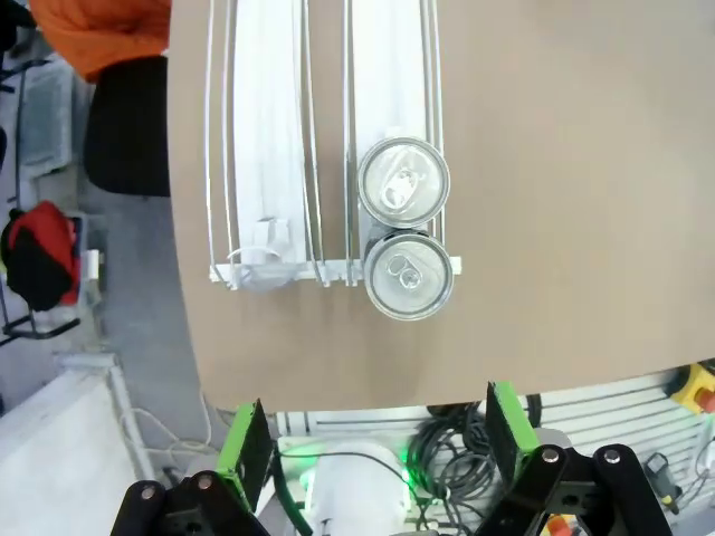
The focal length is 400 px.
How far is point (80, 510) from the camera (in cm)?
106.9
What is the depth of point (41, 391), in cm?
121.7
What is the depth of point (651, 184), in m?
0.37
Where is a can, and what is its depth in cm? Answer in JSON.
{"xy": [403, 173], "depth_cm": 23.0}
